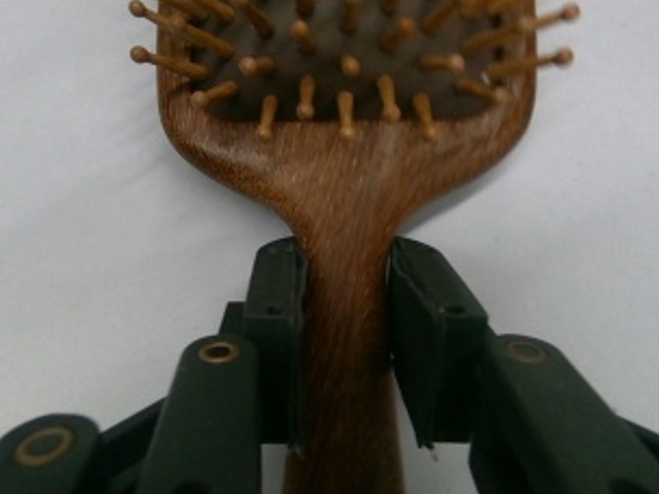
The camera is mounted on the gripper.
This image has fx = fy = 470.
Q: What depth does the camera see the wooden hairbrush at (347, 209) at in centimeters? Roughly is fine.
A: 9 cm
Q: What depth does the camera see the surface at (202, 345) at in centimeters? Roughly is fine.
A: 7 cm
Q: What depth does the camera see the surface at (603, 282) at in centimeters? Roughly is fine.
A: 11 cm
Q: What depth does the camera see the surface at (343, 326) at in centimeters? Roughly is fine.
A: 9 cm
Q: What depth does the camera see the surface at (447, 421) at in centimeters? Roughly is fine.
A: 8 cm
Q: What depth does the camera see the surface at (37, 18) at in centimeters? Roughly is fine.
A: 12 cm
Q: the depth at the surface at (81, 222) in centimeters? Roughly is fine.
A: 11 cm
